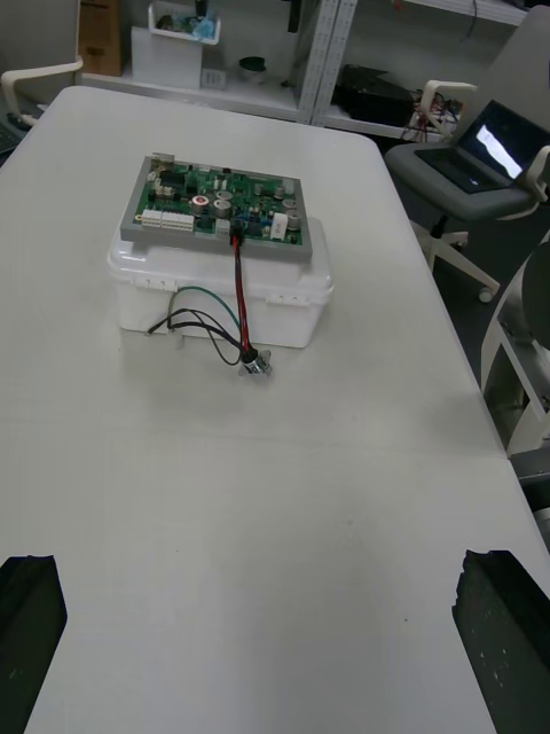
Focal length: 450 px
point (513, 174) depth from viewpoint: 1680 mm.
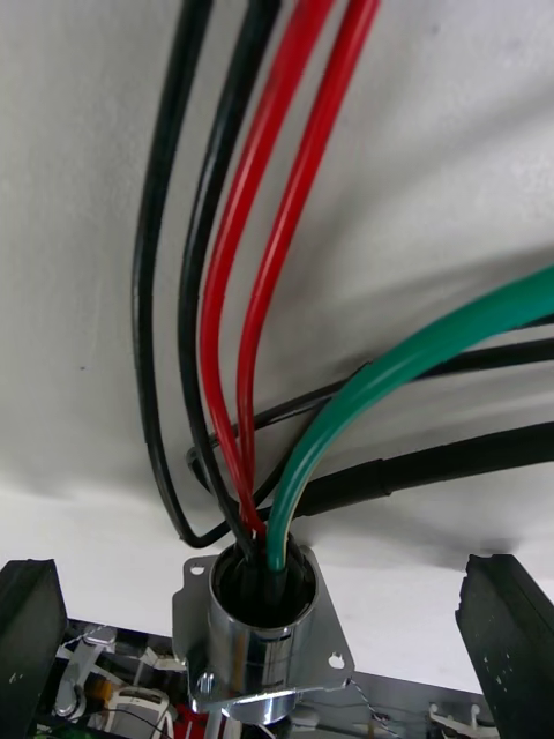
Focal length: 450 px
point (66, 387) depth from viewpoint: 72 mm.
